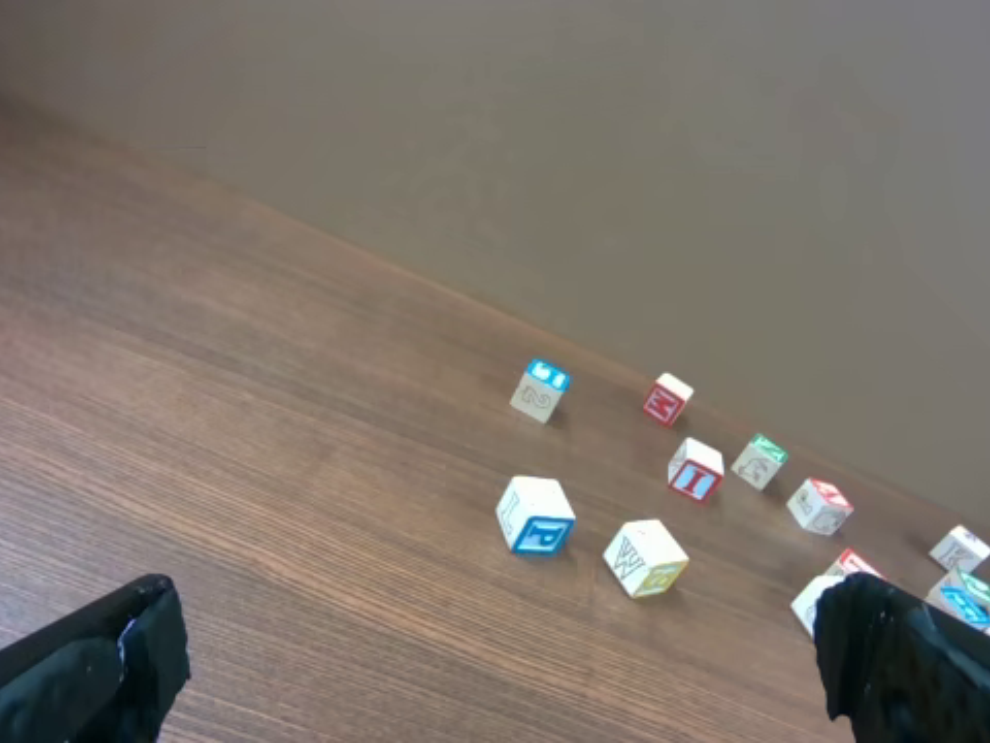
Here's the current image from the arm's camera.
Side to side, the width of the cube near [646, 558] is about 3.9 centimetres.
